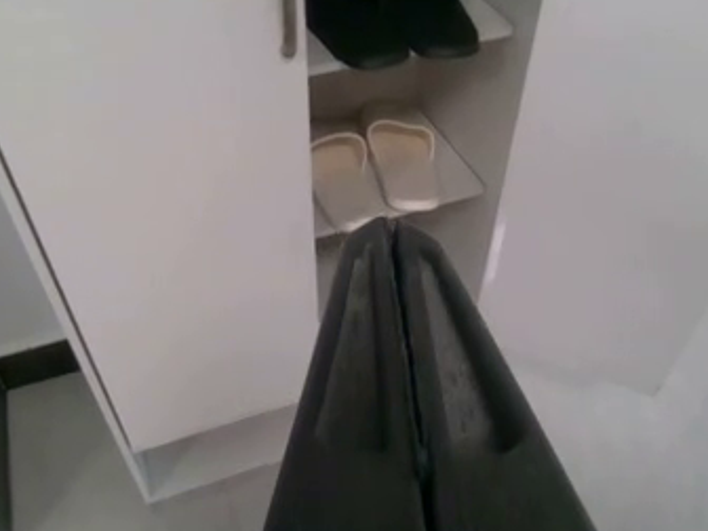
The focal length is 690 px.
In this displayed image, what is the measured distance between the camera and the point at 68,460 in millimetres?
963

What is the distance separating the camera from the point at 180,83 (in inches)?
20.46

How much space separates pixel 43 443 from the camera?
3.211ft

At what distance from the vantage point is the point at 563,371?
1063 millimetres

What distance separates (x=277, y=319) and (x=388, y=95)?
0.36 metres

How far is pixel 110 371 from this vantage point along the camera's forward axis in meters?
0.71

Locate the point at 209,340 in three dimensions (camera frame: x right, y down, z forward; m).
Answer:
(-0.154, 0.079, 0.735)

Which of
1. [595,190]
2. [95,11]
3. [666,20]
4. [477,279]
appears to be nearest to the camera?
[95,11]

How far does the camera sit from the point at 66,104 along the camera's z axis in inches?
19.44

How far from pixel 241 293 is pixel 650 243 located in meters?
0.43

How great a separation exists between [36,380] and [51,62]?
2.355 feet

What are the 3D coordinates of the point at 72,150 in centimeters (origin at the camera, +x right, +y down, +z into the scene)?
(-21.3, -8.6, 52.0)

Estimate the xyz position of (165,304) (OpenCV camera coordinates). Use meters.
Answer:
(-0.184, 0.038, 0.670)

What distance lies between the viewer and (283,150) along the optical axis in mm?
603

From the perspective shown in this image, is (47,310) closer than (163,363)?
No

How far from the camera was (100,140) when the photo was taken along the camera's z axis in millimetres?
523

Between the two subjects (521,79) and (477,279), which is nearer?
(521,79)

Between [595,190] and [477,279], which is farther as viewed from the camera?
[477,279]

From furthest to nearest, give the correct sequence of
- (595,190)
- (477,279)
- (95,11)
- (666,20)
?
1. (477,279)
2. (595,190)
3. (666,20)
4. (95,11)

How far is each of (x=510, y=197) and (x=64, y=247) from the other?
45.6 centimetres

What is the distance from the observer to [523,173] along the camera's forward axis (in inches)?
28.96

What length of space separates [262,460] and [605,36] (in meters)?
0.68

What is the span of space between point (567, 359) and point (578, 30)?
0.44 metres
